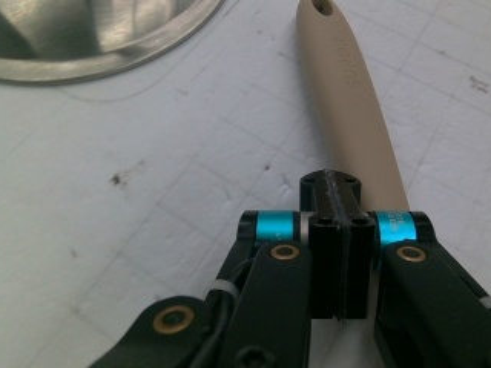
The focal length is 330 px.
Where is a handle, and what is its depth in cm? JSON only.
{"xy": [336, 72], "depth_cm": 10.4}
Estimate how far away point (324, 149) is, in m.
0.125
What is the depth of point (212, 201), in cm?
11.6
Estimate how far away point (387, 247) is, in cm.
7.0
